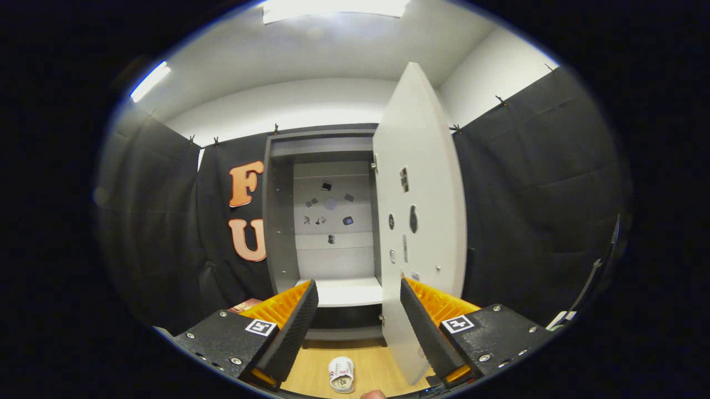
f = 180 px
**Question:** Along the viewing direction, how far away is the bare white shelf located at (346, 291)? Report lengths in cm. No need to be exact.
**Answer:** Roughly 61 cm

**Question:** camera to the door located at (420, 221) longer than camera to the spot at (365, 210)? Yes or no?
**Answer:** No

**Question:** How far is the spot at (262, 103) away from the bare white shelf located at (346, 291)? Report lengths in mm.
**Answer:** Roughly 2125 mm

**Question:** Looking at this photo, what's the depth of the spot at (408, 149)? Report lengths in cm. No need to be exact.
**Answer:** Roughly 28 cm

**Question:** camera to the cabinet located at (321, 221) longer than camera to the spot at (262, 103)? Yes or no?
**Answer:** No

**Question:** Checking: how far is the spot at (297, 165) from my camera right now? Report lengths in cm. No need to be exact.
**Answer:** Roughly 82 cm

